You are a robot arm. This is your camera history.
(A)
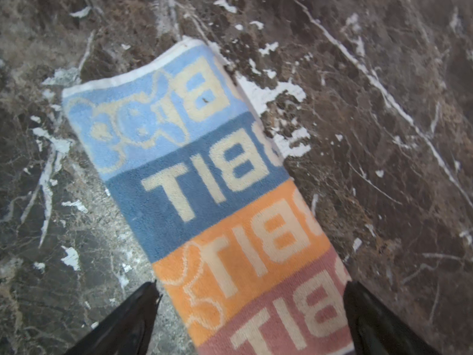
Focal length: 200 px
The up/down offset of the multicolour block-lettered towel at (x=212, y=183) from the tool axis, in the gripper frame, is 1.0 centimeters up.
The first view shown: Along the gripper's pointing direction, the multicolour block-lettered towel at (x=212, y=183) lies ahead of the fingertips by 8.1 centimeters.
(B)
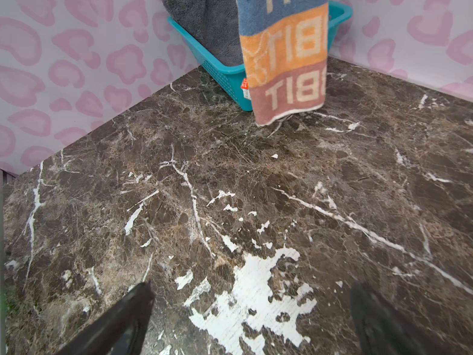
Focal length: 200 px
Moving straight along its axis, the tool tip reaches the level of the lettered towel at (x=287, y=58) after 24.4 centimeters.
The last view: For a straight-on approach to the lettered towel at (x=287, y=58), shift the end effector 5.4 centimeters right and 9.8 centimeters up.
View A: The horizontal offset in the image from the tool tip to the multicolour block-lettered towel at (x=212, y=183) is 2.8 centimeters left.
